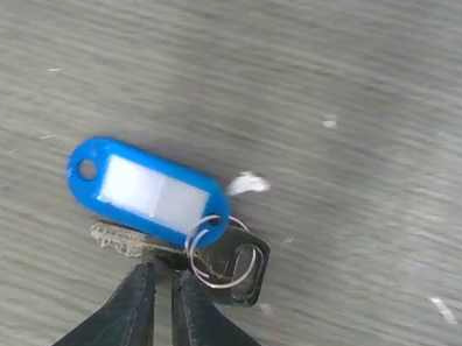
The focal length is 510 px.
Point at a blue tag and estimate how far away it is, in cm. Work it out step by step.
Position in the image: (141, 190)
Edges: (69, 162), (228, 224)
Size in the image = √((228 − 69)² + (224 − 162)²) = 171 px
Physical size ≈ 4.8 cm
Distance from the camera = focal length × physical size ÷ size in the image = 510 × 4.8 ÷ 171 = 14.3 cm
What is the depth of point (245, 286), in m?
0.144
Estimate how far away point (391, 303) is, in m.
0.141
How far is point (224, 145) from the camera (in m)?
0.139
